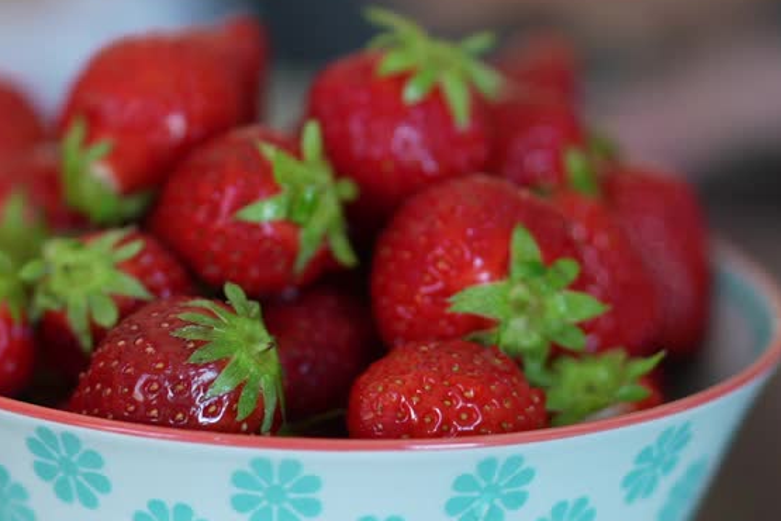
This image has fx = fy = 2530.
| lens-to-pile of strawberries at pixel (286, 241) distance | 0.378 m |
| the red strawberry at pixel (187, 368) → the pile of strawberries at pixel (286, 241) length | 0.031 m |
